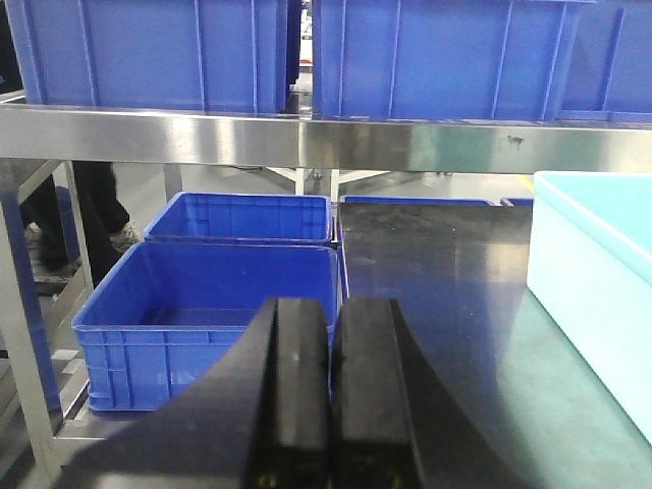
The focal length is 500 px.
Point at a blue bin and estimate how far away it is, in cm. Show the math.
Location: (409, 58)
Edges: (315, 60), (569, 60)
Size in the image = 569 − 315 = 254 px
Actual size ≈ 32.1 cm
Distance = focal length × actual size ÷ size in the image = 500 × 32.1 ÷ 254 = 63.2 cm
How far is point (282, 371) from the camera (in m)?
0.09
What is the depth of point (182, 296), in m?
1.05
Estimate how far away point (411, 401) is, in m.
0.08
